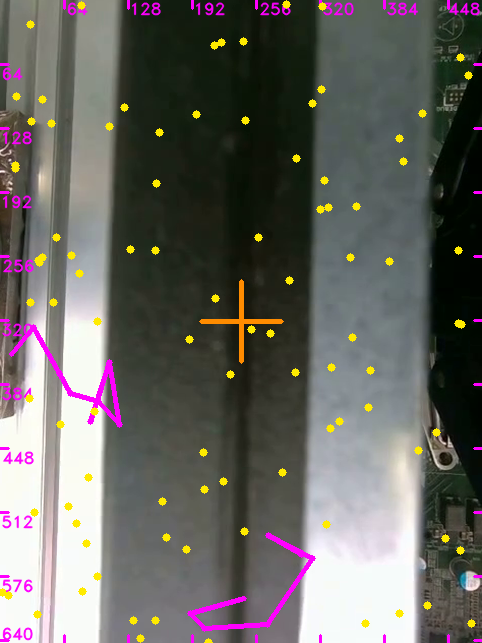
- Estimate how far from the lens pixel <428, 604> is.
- 16.2 centimeters
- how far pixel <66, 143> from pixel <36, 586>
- 23.4 centimeters
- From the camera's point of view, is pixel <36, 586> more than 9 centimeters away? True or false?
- true
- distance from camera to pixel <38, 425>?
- 21.2 centimeters
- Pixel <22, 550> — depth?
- 21.2 centimeters
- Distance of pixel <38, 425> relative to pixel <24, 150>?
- 14.5 centimeters
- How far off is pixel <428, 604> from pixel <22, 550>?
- 19.8 centimeters
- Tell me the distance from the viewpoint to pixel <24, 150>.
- 21.2 centimeters
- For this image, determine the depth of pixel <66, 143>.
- 21.6 centimeters
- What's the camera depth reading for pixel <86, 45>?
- 21.6 centimeters
